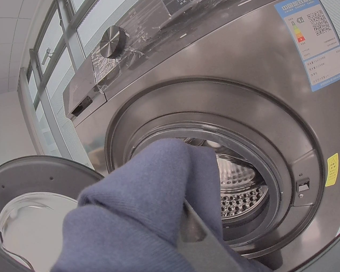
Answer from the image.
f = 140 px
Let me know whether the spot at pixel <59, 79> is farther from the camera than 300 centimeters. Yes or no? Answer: no
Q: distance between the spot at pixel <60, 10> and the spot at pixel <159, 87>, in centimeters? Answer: 210.7
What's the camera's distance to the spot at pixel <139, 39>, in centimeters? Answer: 16.9
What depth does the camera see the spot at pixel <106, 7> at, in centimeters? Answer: 92.1
